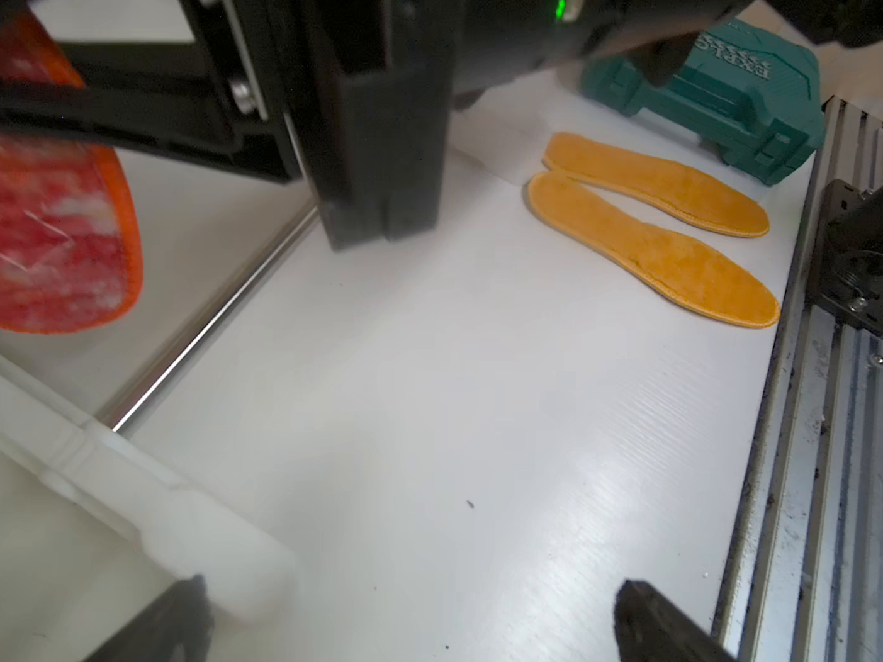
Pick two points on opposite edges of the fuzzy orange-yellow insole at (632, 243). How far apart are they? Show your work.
Actual size: about 23.8 cm
Edge pixels: (527, 187), (776, 319)
Apparent size = sqrt((776 - 527)^2 + (319 - 187)^2) = 282 px
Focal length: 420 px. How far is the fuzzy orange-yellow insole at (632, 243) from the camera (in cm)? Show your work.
Distance = focal length * actual size / apparent size = 420 * 23.8 / 282 = 35.4 cm
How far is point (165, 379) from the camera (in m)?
0.252
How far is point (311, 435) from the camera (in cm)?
25.3
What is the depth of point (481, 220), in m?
0.354
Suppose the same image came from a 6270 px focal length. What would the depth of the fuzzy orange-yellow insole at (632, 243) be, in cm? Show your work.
Distance = focal length * actual size / apparent size = 6270 * 23.8 / 282 = 529.2 cm
